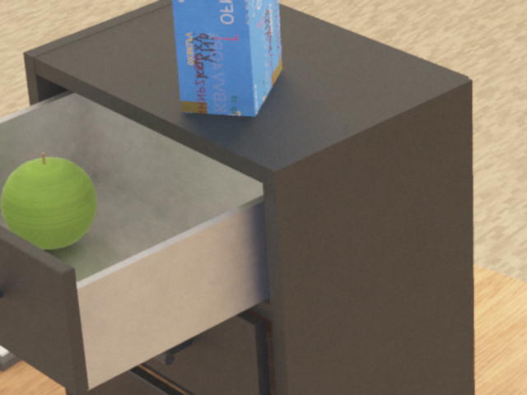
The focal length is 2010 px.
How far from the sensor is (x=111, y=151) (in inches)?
70.42

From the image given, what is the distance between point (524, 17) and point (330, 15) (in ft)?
1.629

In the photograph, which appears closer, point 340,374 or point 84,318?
point 84,318

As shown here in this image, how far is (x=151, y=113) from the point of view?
1654mm

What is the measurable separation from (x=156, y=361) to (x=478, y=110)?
2.941 meters

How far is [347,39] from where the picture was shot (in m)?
1.760

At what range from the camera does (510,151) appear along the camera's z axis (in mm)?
4443

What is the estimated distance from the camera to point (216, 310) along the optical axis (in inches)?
62.78

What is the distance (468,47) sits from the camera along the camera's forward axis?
4.940 m

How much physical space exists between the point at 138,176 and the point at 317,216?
231mm

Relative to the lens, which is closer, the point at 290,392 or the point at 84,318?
the point at 84,318

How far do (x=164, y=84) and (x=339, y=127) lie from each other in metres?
0.175

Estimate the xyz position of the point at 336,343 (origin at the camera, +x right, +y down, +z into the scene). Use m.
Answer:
(0.061, 0.121, 1.667)

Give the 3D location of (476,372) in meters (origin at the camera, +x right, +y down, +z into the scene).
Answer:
(0.237, 0.195, 2.232)

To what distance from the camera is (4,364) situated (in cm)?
228.2

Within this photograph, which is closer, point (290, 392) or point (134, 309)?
point (134, 309)

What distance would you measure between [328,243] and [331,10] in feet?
11.850

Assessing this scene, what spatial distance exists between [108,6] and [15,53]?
349 mm

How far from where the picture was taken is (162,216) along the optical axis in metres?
1.756

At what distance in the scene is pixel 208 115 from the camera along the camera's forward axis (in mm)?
1643

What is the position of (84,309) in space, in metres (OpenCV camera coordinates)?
(-0.134, 0.084, 1.497)
